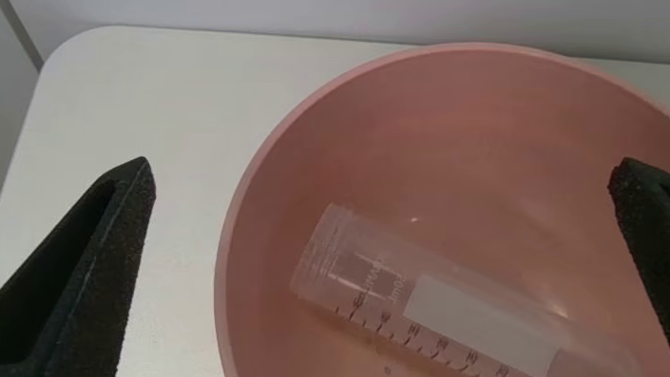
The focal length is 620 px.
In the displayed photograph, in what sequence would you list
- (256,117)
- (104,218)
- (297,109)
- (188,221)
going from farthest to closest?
(256,117), (188,221), (297,109), (104,218)

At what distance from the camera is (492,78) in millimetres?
195

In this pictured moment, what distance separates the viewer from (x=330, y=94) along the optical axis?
17.6 cm

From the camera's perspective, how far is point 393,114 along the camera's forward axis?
19.8 cm

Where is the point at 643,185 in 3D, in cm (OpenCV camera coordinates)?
(5.6, 0.0, 11.0)

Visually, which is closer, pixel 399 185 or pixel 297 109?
pixel 297 109

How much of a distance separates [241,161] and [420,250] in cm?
9.6

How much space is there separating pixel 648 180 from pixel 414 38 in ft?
0.600

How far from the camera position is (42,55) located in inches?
11.66

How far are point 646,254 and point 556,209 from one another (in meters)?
0.108

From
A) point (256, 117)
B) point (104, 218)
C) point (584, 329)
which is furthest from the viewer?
point (256, 117)

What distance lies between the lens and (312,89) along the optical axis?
268mm

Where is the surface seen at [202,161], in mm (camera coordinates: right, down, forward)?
(-54, -11, 249)

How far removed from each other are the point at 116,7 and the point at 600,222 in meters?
0.214

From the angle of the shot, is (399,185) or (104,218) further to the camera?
(399,185)

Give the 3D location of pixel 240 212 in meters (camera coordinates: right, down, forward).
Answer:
(-0.024, 0.006, 0.158)

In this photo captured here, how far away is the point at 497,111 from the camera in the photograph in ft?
0.669

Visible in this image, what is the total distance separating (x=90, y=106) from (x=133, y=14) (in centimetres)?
4.6

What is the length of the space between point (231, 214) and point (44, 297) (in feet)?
0.238

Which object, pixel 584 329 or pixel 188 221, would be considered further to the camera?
pixel 188 221

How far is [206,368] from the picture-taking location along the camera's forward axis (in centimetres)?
21.4

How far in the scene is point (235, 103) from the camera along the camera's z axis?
262 millimetres

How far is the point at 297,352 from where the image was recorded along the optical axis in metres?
0.188
